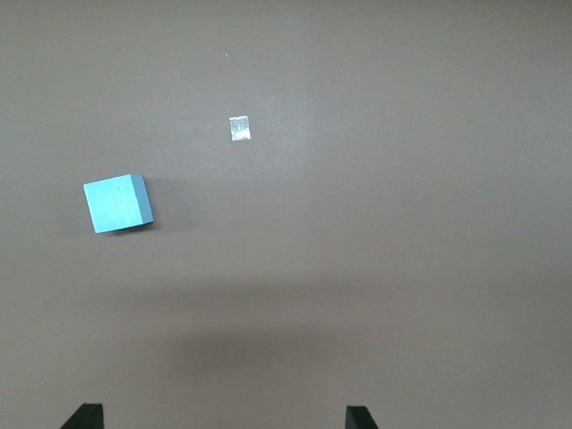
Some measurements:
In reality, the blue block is 7.1 cm wide.
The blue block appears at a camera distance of 48.9 cm.
